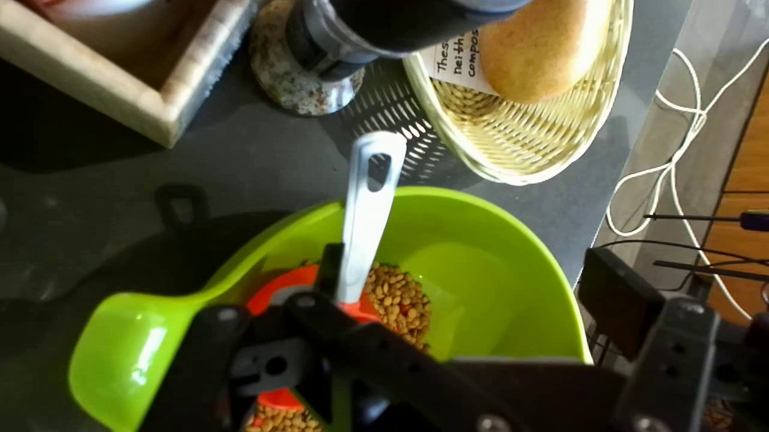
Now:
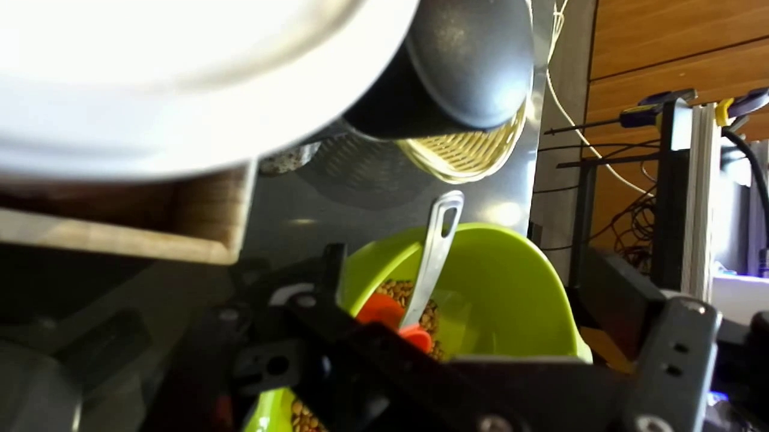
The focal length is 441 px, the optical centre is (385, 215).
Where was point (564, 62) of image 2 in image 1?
[696, 165]
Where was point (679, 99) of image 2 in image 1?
out of view
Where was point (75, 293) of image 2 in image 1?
[60, 154]
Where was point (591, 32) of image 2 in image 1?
[736, 141]
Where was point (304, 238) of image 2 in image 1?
[308, 190]
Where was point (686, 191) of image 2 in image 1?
out of view
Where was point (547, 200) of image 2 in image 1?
hidden
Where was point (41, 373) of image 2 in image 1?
out of view
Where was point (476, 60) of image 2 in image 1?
out of view
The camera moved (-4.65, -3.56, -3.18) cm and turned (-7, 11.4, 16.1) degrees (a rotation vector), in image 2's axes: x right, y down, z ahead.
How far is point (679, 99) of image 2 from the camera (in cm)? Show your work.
Same point in image 1: out of view, so can't triangulate
Depth by eye ≈ 59.3 cm
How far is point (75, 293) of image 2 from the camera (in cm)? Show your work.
Same point in image 1: (60, 154)
Lens distortion: small
With the camera's turn undone = (60, 154) rotated by (7, -11.4, -16.1) degrees = (-120, 208)
Disparity in x = -120 - 75 = -195 px
Pixels from centre = -120 - 385 = -505 px
Depth = (focal length · move right - pixels from centre · move ahead) / disparity = (441 · (-4.65) - (-505) · (-3.18)) / (-195) = (-2050.65 - 1605.9) / (-195) = -3656.55 / (-195) = 18.8 cm
